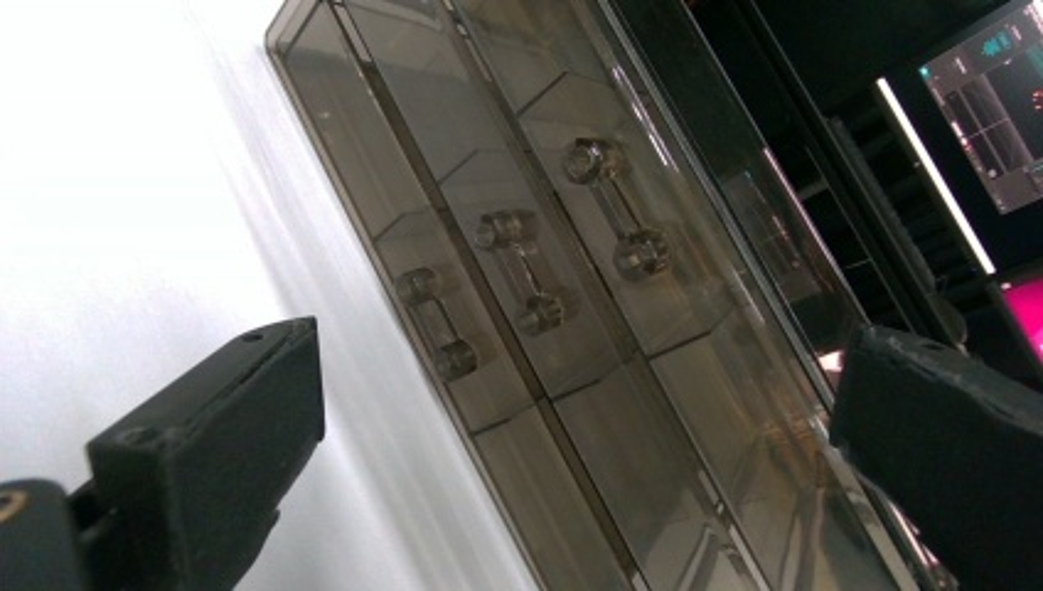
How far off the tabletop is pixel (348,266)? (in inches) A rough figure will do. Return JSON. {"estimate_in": 0}
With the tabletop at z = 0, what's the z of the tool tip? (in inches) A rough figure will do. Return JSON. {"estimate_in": 3}
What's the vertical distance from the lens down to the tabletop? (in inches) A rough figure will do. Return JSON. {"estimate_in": 5}
